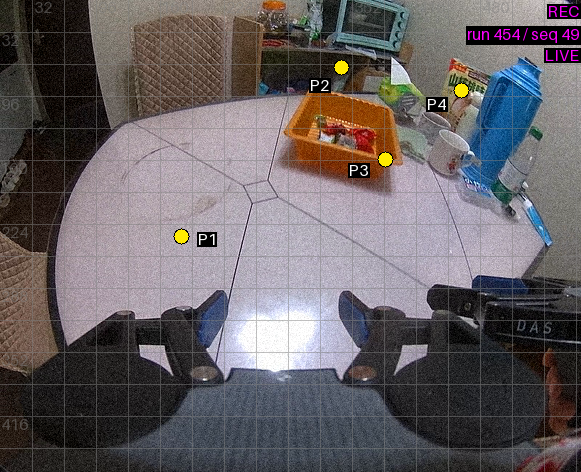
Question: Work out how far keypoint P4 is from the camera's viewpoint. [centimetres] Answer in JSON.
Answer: {"value_cm": 60}

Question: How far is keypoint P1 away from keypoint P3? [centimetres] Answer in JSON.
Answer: {"value_cm": 35}

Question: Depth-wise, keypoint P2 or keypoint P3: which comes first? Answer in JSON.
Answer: {"value": "keypoint P3"}

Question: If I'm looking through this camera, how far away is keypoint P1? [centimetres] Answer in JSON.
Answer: {"value_cm": 37}

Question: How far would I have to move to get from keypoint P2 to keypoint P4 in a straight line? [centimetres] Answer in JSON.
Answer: {"value_cm": 86}

